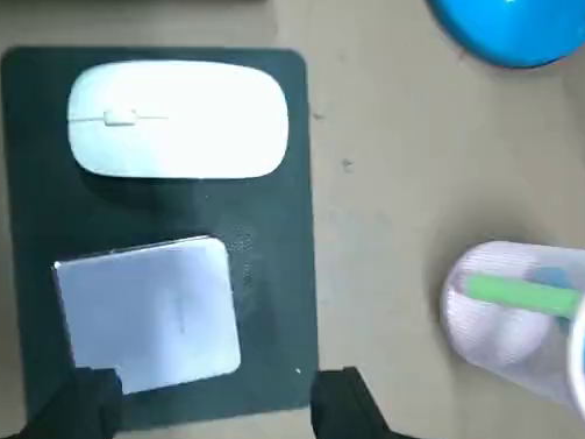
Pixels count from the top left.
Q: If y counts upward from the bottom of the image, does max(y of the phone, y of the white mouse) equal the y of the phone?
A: no
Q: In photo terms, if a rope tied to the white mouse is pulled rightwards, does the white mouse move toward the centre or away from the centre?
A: toward the centre
